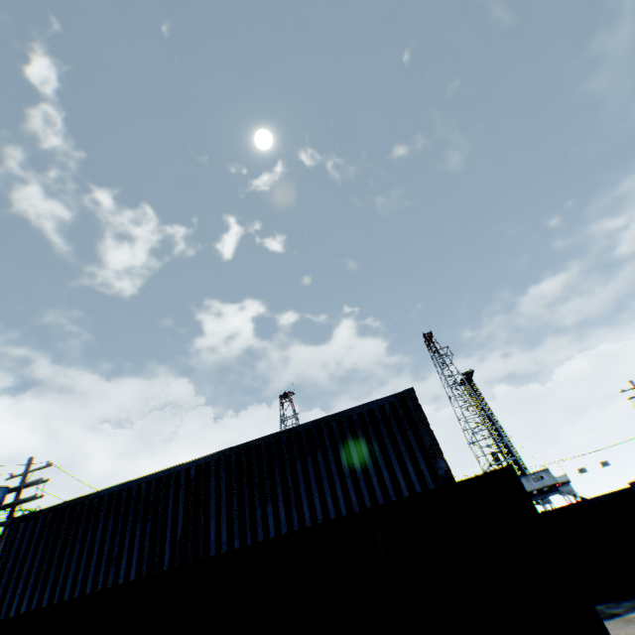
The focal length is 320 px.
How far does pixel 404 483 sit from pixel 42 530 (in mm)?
10163

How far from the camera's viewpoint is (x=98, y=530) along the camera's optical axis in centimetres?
853

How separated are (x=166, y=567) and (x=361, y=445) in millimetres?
5470

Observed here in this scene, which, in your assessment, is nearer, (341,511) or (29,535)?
(341,511)

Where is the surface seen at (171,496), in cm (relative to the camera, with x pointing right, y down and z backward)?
(-395, 483, -856)

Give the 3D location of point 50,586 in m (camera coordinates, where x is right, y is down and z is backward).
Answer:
(-6.74, 6.79, -8.00)

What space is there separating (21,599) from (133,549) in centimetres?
309

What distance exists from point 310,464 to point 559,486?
4761 centimetres

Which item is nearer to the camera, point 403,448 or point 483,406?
point 403,448

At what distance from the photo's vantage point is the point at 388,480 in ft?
24.4

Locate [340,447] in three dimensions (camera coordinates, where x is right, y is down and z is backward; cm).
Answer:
(60, 335, -816)

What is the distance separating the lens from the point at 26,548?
28.8ft

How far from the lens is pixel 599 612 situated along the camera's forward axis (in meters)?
10.5

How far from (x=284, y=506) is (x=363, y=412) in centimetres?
301

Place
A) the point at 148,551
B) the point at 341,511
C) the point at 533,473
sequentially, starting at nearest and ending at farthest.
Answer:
the point at 341,511 < the point at 148,551 < the point at 533,473

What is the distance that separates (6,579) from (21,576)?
0.45 m

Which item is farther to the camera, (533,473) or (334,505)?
(533,473)

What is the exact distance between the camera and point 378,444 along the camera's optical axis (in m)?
7.98

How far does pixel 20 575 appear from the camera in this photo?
838 centimetres

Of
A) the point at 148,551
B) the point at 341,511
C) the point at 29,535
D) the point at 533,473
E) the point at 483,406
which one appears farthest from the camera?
the point at 483,406

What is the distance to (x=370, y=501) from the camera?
7.29 metres

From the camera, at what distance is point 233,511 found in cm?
793

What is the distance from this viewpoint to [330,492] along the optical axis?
7.62m
